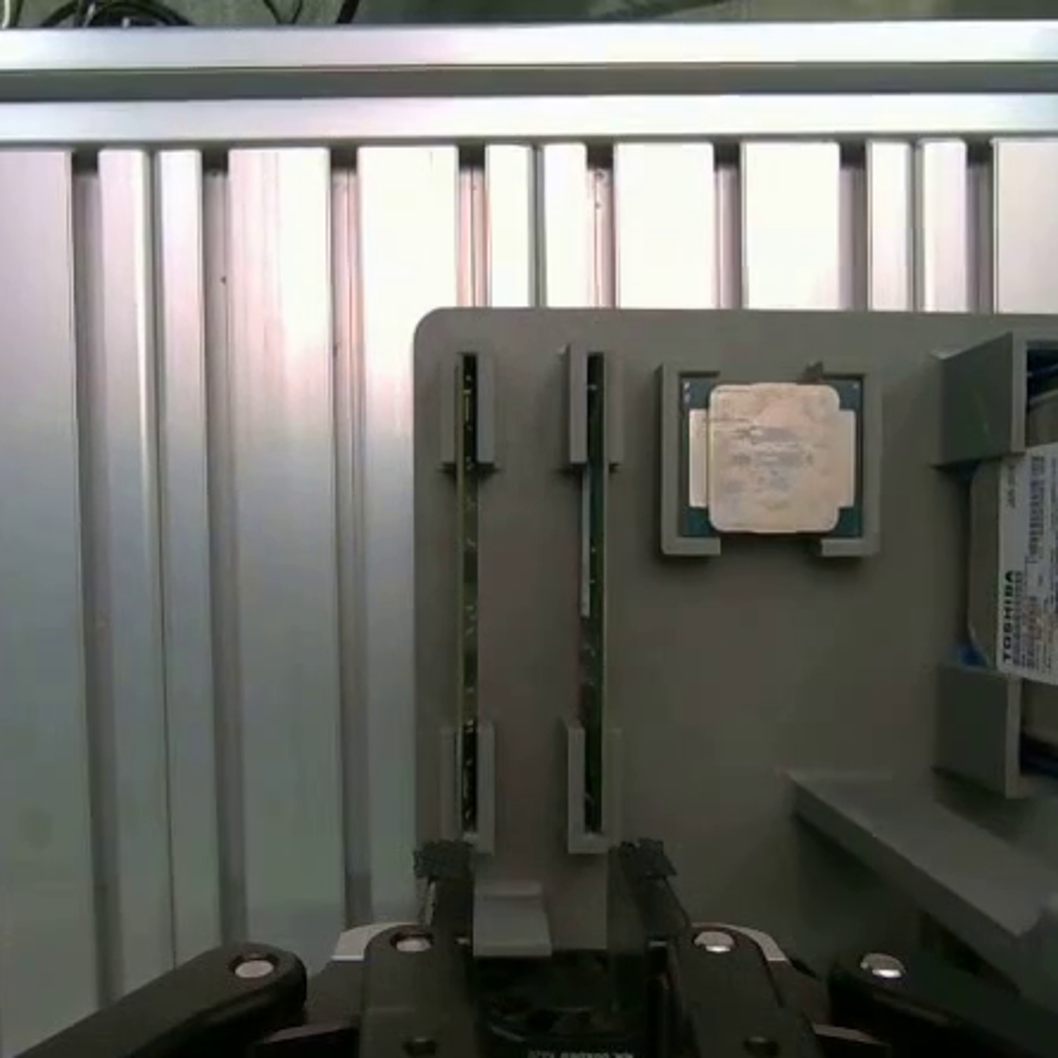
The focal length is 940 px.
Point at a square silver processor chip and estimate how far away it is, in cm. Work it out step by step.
Location: (781, 438)
Edges: (781, 383), (781, 531)
Size in pixels = 531 − 383 = 148 px
Real size ≈ 4.3 cm
Depth = focal length × real size / size in pixels = 940 × 4.3 / 148 = 27.3 cm
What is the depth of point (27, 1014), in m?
0.294
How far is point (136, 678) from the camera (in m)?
0.292
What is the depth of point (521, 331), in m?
0.283
